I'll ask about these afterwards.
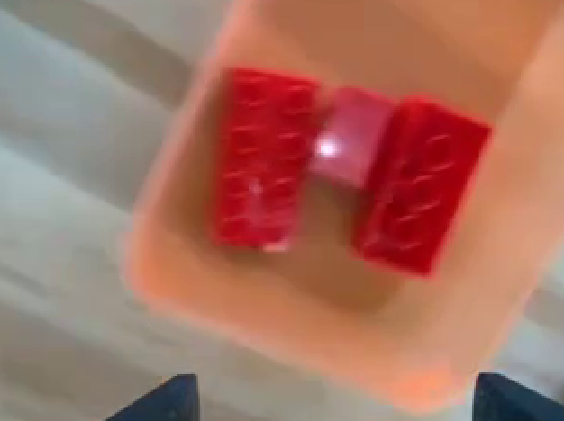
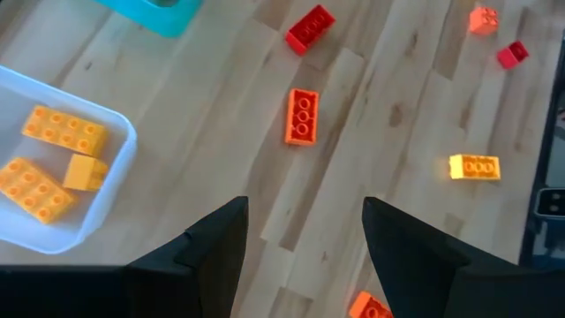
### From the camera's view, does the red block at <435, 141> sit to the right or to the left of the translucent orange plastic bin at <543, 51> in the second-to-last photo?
left

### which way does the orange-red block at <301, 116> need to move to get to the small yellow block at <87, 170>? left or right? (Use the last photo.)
left

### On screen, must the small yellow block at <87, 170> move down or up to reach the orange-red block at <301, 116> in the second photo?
up

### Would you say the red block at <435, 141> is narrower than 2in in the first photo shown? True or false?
true

